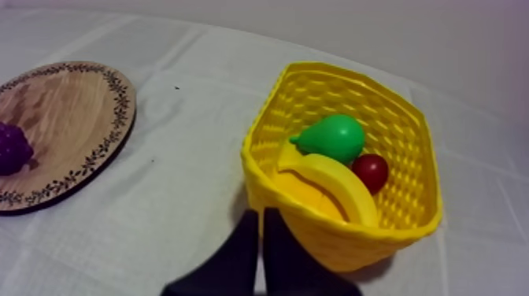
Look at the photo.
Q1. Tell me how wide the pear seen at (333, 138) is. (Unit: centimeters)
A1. 4.9 cm

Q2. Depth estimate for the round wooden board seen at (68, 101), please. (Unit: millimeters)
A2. 372 mm

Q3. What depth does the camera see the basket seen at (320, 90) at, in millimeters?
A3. 363 mm

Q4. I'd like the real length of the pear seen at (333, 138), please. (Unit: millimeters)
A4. 74 mm

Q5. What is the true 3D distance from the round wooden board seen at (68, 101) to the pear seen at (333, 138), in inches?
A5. 14.7 in

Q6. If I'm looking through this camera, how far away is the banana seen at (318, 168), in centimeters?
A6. 32.9 cm

